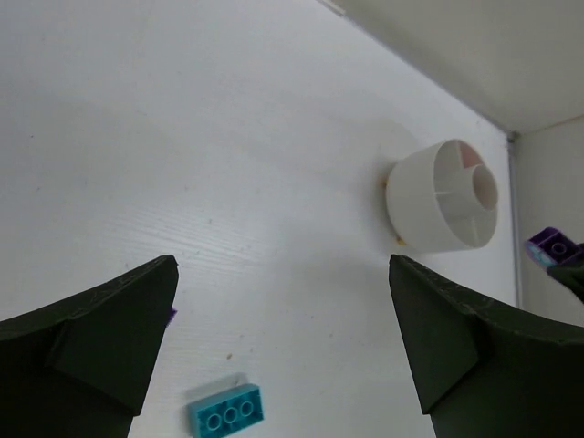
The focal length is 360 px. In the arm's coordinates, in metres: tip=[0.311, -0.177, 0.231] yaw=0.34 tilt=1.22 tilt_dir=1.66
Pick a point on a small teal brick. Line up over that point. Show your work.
Small teal brick: at (234, 410)
Spot straight below the gripper: (156, 293)
Error right in the picture ≈ 0.073 m
Error up in the picture ≈ -0.104 m
Picture right, in the arm's axes = (cos(yaw), sin(yaw)) = (cos(0.34), sin(0.34)) = (0.943, 0.333)
Picture up, in the arm's axes = (-sin(yaw), cos(yaw)) = (-0.333, 0.943)
Move = error right · picture right + error up · picture up = 0.073 · (0.943, 0.333) + (-0.104) · (-0.333, 0.943) = (0.103, -0.074) m
New position = tip + move = (0.311, -0.177) + (0.103, -0.074) = (0.414, -0.251) m
Length of the move = √(0.103² + (-0.074)²) = 0.127 m
Lined up before moving (within 0.02 m)? 0.127 ≥ 0.02, so no
